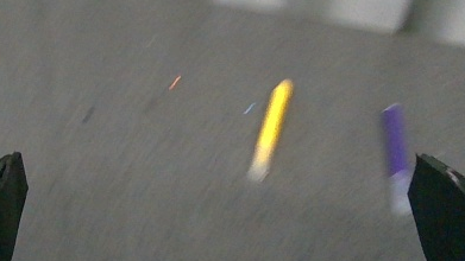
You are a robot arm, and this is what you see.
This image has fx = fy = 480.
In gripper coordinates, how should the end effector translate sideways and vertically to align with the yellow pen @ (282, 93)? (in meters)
right: 0.103 m and down: 0.182 m
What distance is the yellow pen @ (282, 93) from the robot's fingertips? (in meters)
0.381 m
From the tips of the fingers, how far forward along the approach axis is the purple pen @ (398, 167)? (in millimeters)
240 mm
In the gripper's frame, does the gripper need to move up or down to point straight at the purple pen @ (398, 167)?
down
